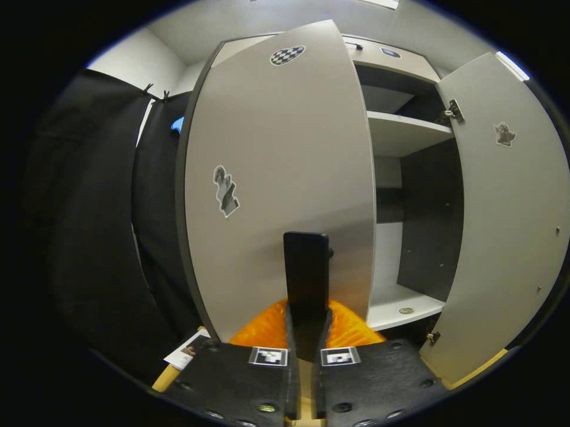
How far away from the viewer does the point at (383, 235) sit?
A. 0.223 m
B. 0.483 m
B.
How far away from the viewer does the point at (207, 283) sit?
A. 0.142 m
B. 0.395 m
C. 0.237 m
C.
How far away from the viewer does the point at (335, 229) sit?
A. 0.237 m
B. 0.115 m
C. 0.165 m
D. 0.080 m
C.
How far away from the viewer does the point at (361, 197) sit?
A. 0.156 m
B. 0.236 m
A.
